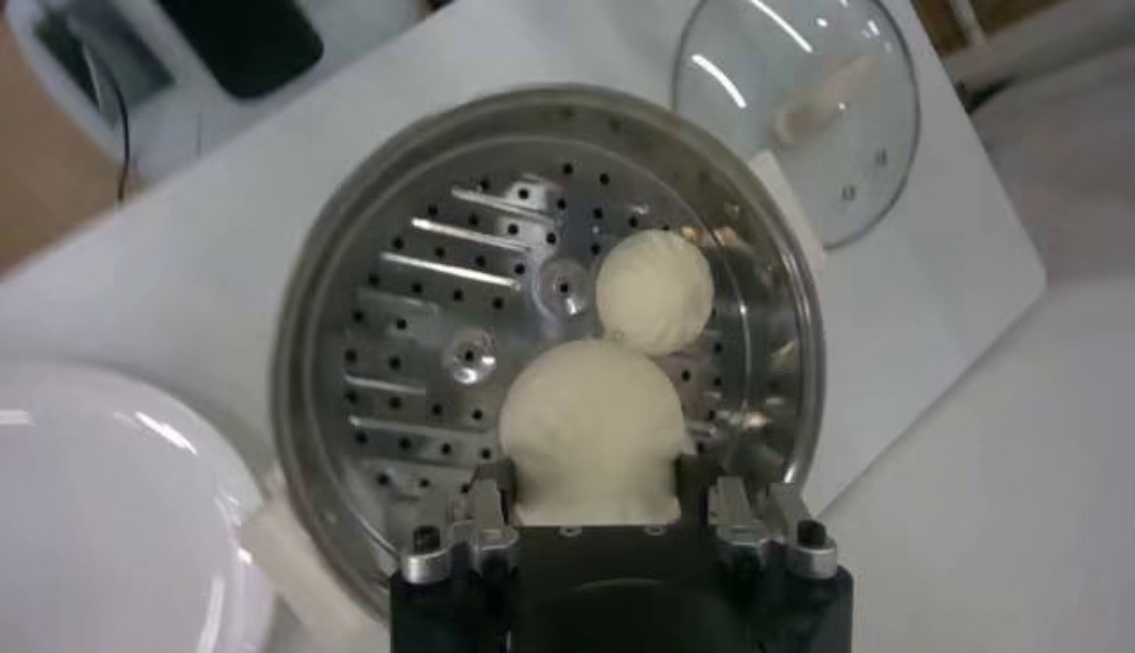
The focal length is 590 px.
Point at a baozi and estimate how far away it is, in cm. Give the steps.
Location: (653, 290)
Endpoints: (596, 292), (713, 292)
Apparent size = 713 − 596 = 117 px
True size ≈ 7.0 cm
Depth = focal length × true size ÷ apparent size = 590 × 7.0 ÷ 117 = 35.3 cm
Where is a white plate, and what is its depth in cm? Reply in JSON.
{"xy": [105, 513], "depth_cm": 42.6}
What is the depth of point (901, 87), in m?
0.596
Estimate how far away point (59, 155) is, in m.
1.020
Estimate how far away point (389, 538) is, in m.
0.344
